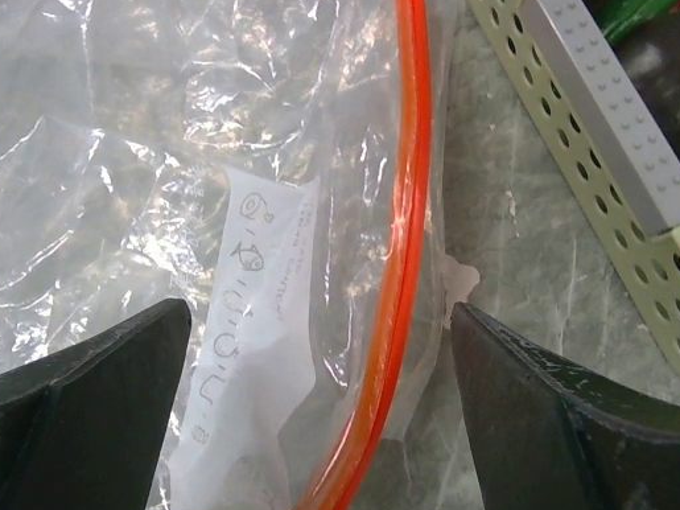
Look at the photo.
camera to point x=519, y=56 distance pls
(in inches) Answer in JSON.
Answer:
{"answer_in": 8.0}
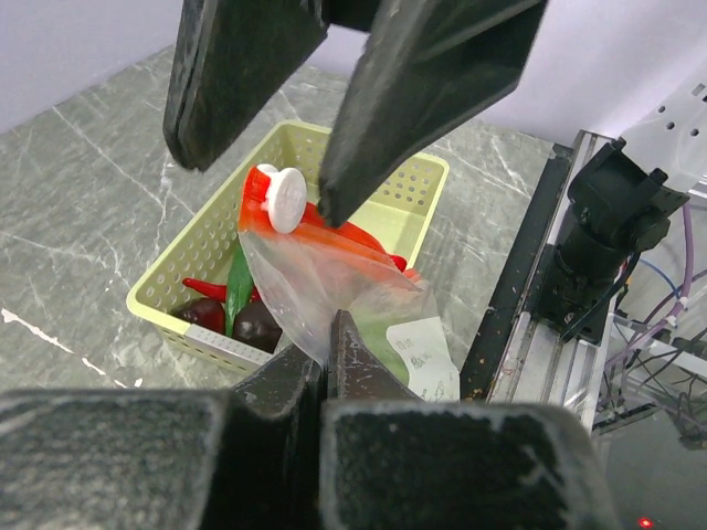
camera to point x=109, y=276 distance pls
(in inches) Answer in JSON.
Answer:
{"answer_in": 18.2}
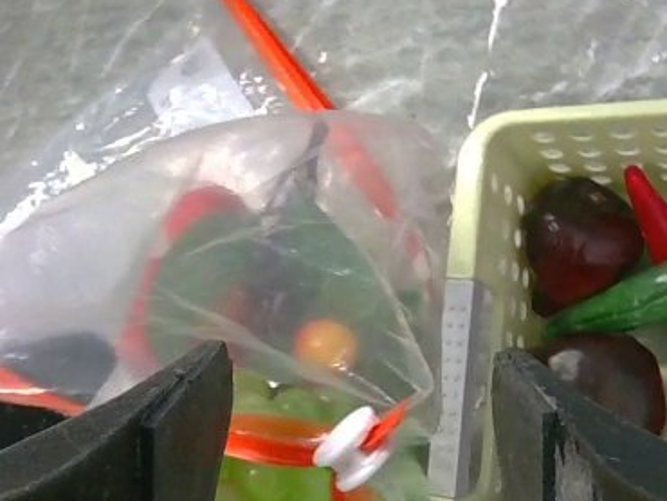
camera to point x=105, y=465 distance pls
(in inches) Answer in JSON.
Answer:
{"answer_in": 3.3}
